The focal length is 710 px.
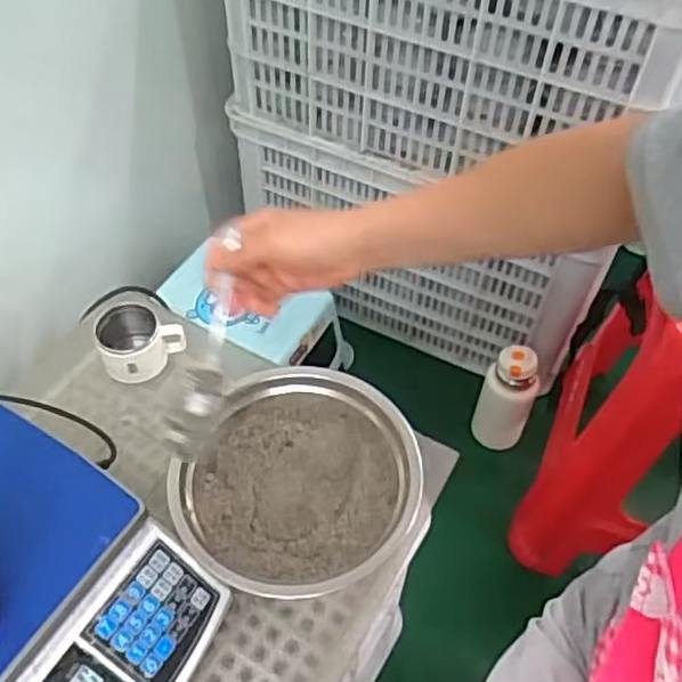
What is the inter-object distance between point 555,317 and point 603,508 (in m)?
0.310

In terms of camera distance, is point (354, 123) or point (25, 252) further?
point (25, 252)

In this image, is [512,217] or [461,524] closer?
[512,217]

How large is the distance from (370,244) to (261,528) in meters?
0.280

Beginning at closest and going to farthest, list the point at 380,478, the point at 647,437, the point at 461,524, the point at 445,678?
1. the point at 380,478
2. the point at 647,437
3. the point at 445,678
4. the point at 461,524

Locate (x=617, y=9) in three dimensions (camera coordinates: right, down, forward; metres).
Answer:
(0.288, -0.345, 0.740)

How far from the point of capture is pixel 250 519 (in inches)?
25.48

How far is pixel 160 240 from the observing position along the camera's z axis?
1285 millimetres

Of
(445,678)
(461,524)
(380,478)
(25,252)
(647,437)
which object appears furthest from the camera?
(25,252)

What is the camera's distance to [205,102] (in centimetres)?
107.1

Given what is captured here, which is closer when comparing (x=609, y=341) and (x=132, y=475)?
(x=132, y=475)

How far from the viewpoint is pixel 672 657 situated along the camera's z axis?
0.260 metres

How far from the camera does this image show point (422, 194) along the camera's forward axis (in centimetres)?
52.8

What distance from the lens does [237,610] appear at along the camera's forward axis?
0.630 metres

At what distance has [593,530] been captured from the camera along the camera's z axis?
915mm

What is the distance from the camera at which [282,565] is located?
610 mm

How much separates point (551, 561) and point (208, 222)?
0.789 metres

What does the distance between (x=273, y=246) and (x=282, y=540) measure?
26.5 centimetres

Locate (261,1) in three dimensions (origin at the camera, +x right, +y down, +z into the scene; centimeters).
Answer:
(-10.2, -43.9, 91.8)

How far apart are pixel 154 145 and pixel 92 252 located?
24.2 centimetres

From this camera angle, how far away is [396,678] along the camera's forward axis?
3.116 ft

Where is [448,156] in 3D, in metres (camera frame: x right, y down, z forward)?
(0.146, -0.249, 0.961)

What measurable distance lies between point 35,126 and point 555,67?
78.4 cm
